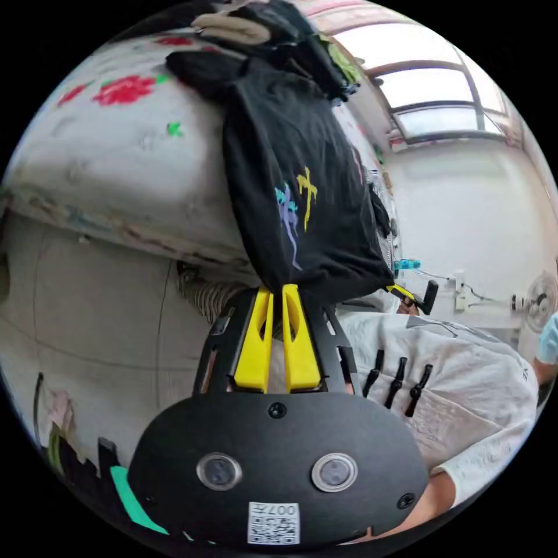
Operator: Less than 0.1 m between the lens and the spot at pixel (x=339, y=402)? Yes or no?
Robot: Yes.
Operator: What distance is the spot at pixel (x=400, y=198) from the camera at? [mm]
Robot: 1718 mm.
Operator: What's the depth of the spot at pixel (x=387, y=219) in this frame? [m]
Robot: 0.917 m.
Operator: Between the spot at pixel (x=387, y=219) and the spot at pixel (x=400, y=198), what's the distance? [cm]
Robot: 143.6 cm.
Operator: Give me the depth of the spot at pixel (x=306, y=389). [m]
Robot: 0.061 m.
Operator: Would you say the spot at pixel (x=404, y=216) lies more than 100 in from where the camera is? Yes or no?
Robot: No.
